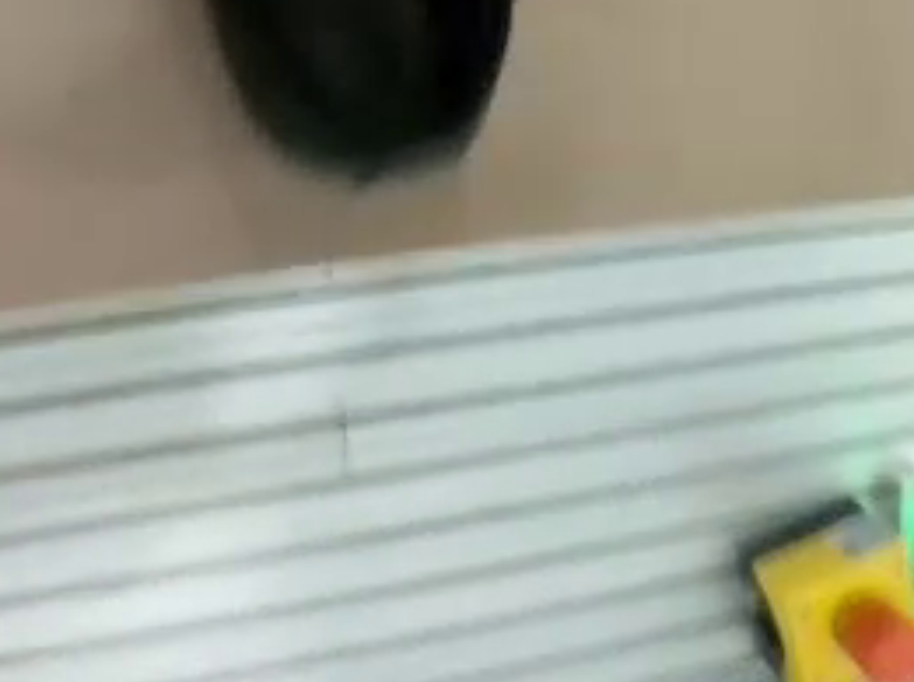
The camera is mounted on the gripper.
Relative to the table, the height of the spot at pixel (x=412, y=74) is 7 centimetres.
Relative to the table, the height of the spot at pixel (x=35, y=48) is 0 centimetres.
